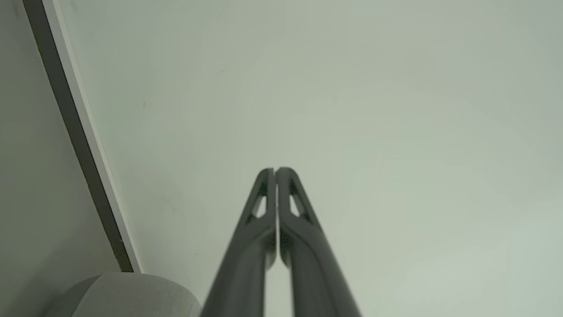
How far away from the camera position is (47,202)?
64.6 centimetres

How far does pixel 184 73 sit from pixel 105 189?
39.1 centimetres

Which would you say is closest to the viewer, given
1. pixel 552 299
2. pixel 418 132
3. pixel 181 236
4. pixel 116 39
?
pixel 116 39

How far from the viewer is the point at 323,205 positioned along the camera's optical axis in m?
0.808

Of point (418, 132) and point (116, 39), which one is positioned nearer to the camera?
point (116, 39)

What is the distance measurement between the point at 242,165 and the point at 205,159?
0.302ft

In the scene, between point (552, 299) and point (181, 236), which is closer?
point (181, 236)

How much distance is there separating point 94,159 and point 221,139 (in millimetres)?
324

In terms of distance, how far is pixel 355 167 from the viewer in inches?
29.31

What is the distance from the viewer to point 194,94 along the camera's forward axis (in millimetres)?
647

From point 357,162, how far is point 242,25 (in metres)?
0.406

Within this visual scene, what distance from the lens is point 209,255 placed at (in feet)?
3.000

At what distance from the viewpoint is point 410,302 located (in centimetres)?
102.5

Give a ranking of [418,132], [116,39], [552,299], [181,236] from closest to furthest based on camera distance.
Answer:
[116,39] < [418,132] < [181,236] < [552,299]

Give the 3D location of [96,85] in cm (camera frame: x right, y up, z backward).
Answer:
(-40.3, 15.9, -63.5)

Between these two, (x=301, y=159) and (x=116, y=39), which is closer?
(x=116, y=39)

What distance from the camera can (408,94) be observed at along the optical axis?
648 millimetres

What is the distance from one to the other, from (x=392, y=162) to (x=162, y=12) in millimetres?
595

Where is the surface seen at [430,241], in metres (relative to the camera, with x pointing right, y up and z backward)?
(0.419, -0.233, -0.869)

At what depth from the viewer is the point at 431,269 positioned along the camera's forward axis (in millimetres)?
934

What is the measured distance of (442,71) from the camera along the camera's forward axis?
62.0 cm

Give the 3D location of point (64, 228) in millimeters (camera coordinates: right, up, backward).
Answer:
(-521, -168, -698)

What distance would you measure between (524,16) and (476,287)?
2.665 ft
